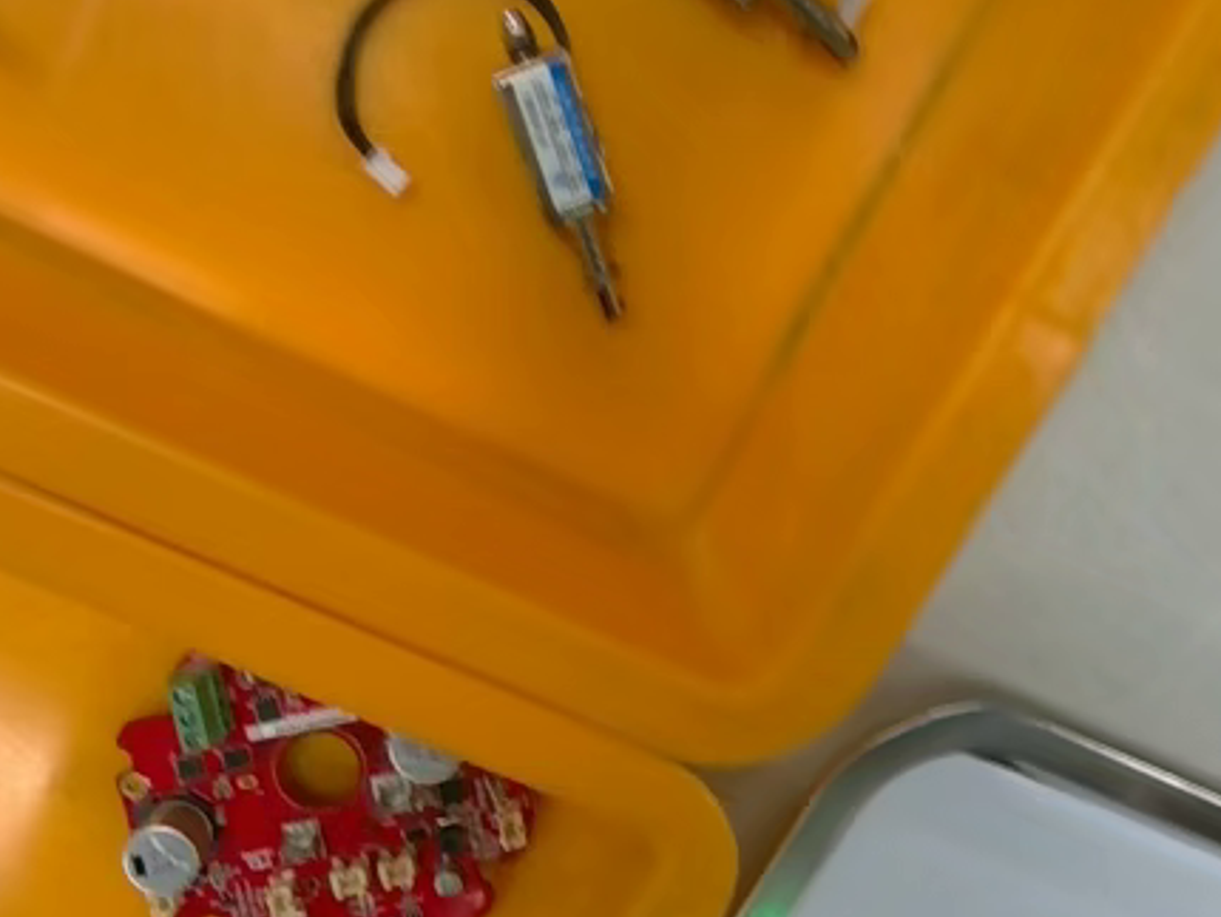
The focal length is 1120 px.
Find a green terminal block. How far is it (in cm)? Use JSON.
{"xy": [200, 708], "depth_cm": 24.3}
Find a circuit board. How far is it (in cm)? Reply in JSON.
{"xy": [396, 870], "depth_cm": 25.9}
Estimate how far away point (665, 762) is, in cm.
19.5
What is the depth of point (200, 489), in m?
0.173
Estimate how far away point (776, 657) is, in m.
0.191
